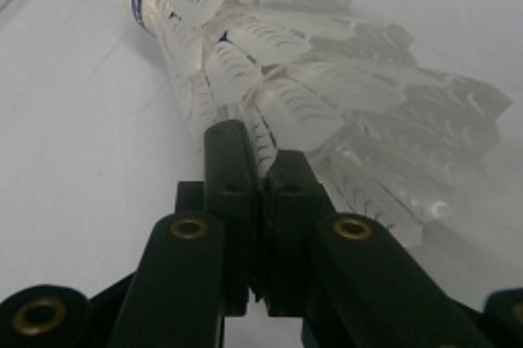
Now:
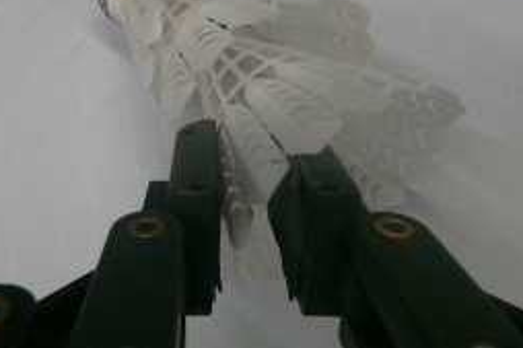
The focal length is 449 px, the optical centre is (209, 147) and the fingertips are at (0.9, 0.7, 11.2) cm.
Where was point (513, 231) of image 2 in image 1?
out of view
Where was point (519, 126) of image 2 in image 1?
out of view
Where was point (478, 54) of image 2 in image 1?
out of view
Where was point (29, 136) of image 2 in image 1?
[59, 142]
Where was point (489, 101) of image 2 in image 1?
out of view
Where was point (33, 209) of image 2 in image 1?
[61, 215]
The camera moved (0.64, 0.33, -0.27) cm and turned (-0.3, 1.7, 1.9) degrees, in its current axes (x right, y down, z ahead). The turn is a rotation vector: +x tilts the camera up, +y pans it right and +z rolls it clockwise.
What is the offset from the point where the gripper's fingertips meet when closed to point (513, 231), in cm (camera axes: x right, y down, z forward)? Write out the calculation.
In image 1: out of view, so can't triangulate
Depth ~ 11.9 cm
Right of the camera = (x - centre x) * depth / focal length = (513 - 209) * 11.9 / 449 = 8.1 cm
Down from the camera = (y - centre y) * depth / focal length = (231 - 147) * 11.9 / 449 = 2.2 cm
Offset = (right, down, depth) - fingertips = (8.1, 2.2, 11.9) - (0.9, 0.7, 11.2) = (7.2, 1.5, 0.7) cm
Between the fingers? no
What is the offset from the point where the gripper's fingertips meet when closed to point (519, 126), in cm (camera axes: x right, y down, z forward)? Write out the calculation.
In image 1: out of view, so can't triangulate
Depth ~ 12.8 cm
Right of the camera = (x - centre x) * depth / focal length = (519 - 209) * 12.8 / 449 = 8.8 cm
Down from the camera = (y - centre y) * depth / focal length = (126 - 147) * 12.8 / 449 = -0.6 cm
Offset = (right, down, depth) - fingertips = (8.8, -0.6, 12.8) - (0.9, 0.7, 11.2) = (7.9, -1.3, 1.6) cm
Between the fingers? no
